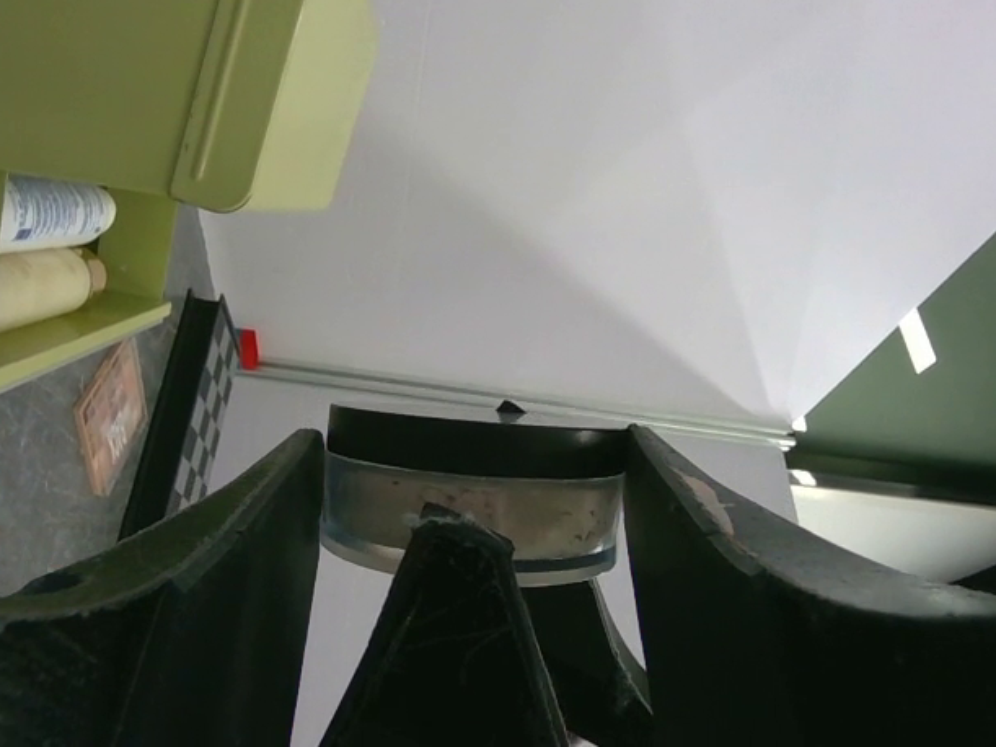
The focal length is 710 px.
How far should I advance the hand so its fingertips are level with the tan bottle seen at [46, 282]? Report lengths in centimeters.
About 19.7 centimeters, forward only.
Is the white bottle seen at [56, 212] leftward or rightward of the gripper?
The white bottle seen at [56, 212]? left.
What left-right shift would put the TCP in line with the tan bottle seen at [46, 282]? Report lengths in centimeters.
23.6 centimeters left to line up with the tan bottle seen at [46, 282].
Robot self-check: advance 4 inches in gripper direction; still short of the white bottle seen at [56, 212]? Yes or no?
yes
